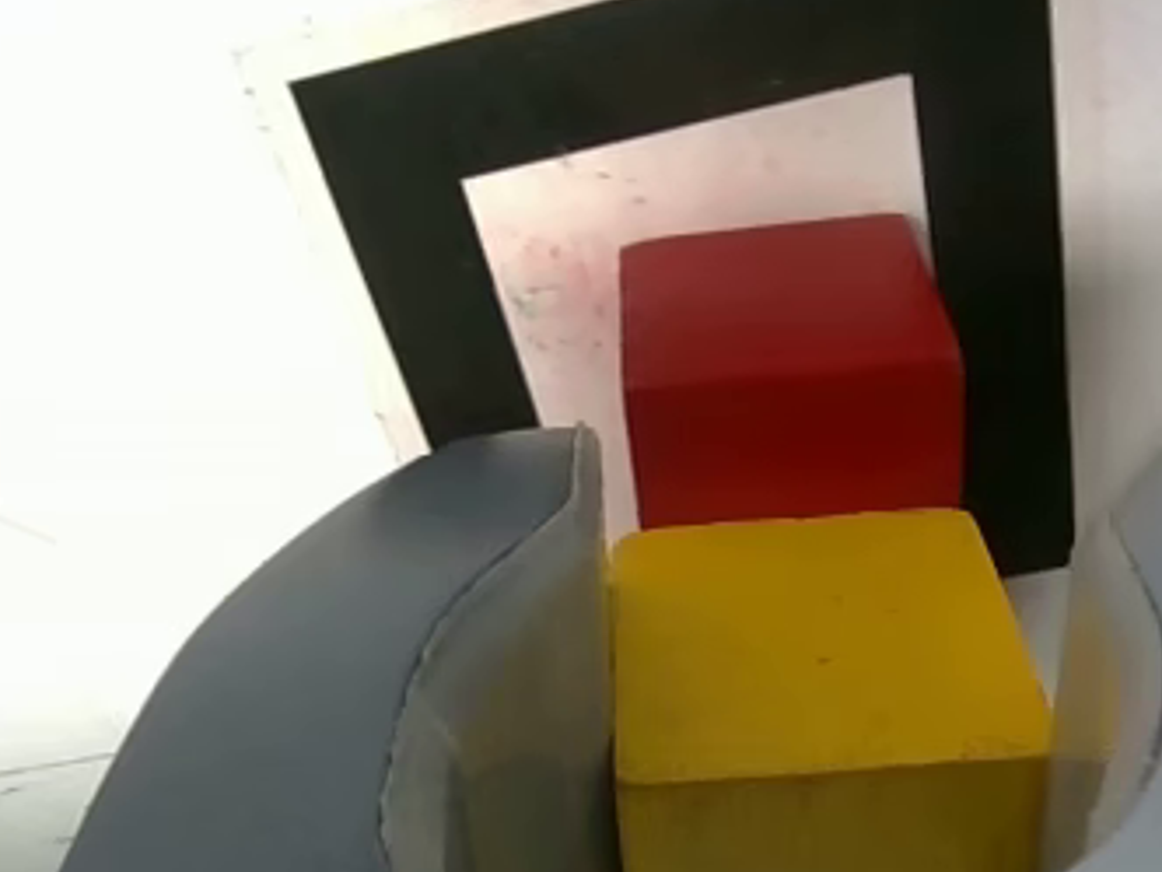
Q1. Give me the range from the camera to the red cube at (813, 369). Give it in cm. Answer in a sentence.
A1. The red cube at (813, 369) is at a depth of 16.1 cm.

